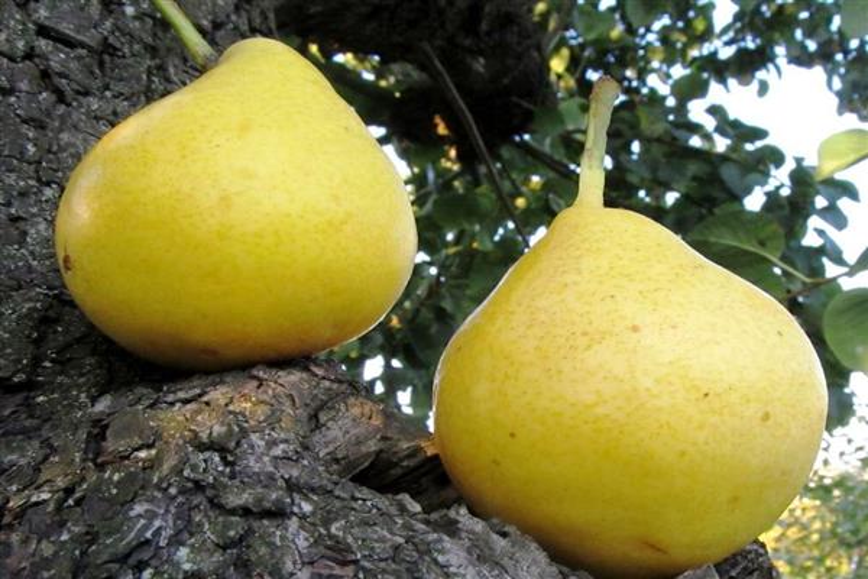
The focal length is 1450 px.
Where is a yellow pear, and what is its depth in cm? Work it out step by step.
Pixel: (237, 219)
Edge pixels: (61, 262), (400, 178)
Size in the image = √((400 − 61)² + (262 − 178)²) = 349 px
Actual size ≈ 8.1 cm
Distance from the camera = focal length × actual size ÷ size in the image = 1450 × 8.1 ÷ 349 = 33.7 cm
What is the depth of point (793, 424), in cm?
32.7
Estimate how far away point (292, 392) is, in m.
0.341
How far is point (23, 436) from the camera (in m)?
0.333
